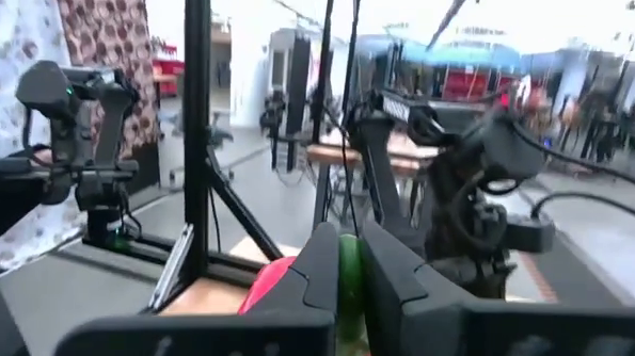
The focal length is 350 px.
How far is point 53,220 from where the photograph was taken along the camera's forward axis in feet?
7.134

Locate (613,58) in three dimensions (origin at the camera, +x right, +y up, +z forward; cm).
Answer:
(397.5, 161.5, 466.7)

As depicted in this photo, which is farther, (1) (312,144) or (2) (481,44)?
(2) (481,44)

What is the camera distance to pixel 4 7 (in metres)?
1.795

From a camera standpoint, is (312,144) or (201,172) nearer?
(201,172)

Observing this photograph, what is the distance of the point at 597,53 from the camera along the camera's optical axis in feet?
15.346

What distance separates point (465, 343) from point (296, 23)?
500.5 cm

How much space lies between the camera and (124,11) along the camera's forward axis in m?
2.554

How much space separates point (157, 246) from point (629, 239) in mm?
4301

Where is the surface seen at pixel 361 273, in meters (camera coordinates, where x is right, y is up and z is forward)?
(0.011, -0.024, 0.088)

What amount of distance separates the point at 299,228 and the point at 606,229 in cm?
323.0

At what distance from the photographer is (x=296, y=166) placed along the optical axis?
6.635 feet

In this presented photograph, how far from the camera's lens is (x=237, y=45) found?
4728 millimetres

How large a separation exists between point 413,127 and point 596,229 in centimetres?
412.8

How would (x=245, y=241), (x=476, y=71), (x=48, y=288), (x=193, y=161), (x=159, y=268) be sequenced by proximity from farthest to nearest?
(x=476, y=71)
(x=48, y=288)
(x=245, y=241)
(x=159, y=268)
(x=193, y=161)

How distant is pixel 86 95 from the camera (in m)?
0.582

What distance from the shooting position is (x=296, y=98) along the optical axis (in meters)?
2.342

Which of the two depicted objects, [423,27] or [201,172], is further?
[423,27]

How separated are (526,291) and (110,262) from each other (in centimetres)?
267.8

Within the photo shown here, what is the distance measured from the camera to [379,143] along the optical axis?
636 mm

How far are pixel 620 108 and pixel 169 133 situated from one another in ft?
19.379

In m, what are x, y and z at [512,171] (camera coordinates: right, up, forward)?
(0.188, 0.007, 0.334)

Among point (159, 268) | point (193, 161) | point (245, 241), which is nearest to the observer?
point (193, 161)
